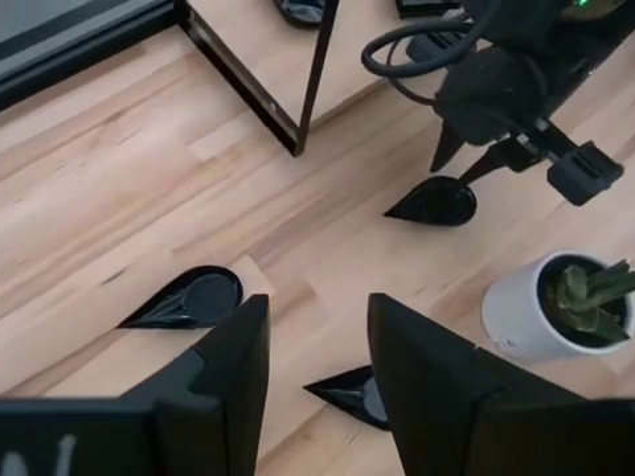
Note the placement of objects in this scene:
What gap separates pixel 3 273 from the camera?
32.8cm

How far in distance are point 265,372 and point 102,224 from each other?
31.8 centimetres

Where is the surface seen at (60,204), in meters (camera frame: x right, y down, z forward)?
(-0.225, -0.030, 0.356)

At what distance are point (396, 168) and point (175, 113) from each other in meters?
0.22

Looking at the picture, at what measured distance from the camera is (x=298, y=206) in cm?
38.6

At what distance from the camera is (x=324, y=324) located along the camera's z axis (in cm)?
35.2

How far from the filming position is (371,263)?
0.38 m

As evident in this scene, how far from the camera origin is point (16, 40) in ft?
4.47

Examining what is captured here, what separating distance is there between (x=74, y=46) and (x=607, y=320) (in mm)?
499

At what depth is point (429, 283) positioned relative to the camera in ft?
1.24

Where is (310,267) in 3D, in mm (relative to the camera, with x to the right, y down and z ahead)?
(-7, 26, 368)

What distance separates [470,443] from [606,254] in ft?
1.40

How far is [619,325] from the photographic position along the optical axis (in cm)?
30.8

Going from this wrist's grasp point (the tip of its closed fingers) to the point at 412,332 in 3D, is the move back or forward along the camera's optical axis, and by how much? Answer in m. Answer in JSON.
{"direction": "back", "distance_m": 0.026}

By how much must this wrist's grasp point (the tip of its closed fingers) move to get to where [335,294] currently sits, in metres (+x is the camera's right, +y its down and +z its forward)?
(0.013, 0.027, 0.253)

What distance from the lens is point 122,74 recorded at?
0.41 m

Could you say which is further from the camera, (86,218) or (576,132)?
(576,132)

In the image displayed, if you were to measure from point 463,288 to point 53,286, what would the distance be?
344 millimetres

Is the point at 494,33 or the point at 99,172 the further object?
the point at 99,172

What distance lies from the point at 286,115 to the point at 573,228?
0.29 metres

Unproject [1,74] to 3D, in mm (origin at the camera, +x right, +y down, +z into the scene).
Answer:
(-291, -151, 370)

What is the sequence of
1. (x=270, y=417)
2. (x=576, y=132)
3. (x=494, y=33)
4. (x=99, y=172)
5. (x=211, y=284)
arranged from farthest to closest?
(x=576, y=132), (x=99, y=172), (x=211, y=284), (x=270, y=417), (x=494, y=33)

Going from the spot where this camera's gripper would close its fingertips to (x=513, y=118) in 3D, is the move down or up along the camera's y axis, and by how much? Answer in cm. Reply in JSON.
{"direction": "up", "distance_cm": 9.4}

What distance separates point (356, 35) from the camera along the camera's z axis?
1.329 feet

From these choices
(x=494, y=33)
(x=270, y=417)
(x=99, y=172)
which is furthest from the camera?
(x=99, y=172)

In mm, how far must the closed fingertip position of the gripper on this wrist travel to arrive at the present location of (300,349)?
243

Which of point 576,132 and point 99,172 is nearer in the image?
point 99,172
